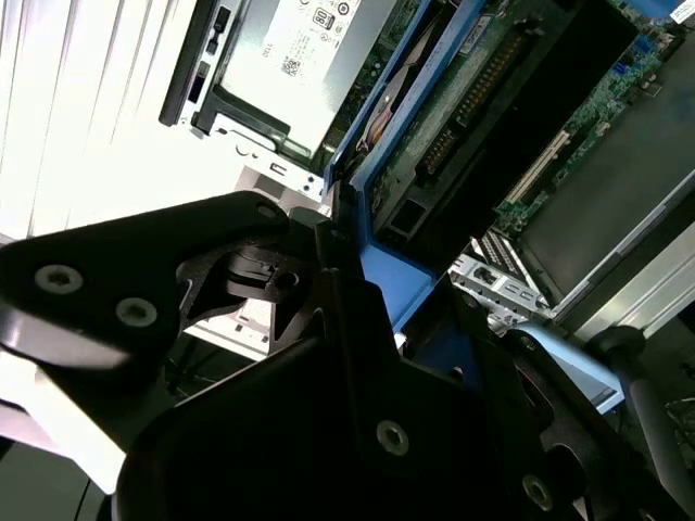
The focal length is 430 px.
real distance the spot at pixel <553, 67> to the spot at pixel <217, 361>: 176.8 centimeters
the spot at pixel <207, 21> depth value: 25.0 centimeters
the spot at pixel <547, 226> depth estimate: 44.4 centimeters
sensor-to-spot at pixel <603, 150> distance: 41.7 centimeters
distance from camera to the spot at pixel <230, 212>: 10.1 centimeters
